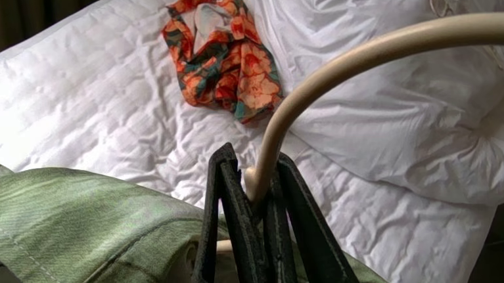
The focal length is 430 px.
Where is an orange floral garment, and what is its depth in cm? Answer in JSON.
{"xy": [227, 71], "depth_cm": 100.6}
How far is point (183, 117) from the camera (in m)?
1.031
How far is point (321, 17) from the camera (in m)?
0.961
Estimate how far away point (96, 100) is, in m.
0.981
